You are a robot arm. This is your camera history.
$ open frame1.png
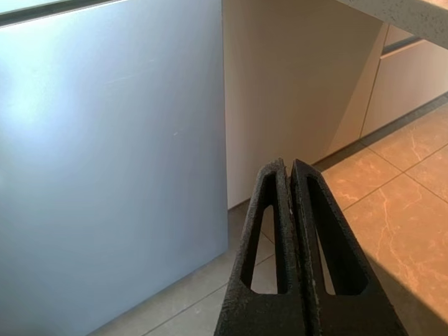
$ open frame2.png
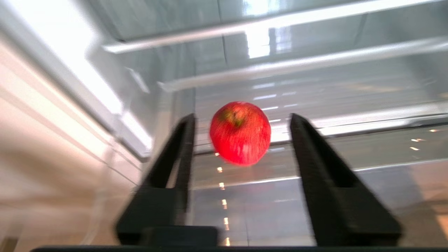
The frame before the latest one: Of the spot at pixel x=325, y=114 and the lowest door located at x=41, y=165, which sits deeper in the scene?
spot at pixel x=325, y=114
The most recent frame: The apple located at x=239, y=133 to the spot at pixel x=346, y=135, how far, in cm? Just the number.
22.4
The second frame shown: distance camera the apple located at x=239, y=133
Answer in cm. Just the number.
26.2
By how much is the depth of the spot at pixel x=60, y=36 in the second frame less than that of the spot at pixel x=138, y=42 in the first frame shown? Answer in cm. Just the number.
44.7
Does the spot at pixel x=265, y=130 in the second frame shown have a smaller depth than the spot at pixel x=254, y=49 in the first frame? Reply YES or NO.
YES
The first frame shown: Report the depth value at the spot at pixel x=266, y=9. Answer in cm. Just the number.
86.5
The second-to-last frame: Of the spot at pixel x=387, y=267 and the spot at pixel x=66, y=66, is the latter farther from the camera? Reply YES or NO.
NO
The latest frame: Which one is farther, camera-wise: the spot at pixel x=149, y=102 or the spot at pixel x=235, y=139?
spot at pixel x=149, y=102
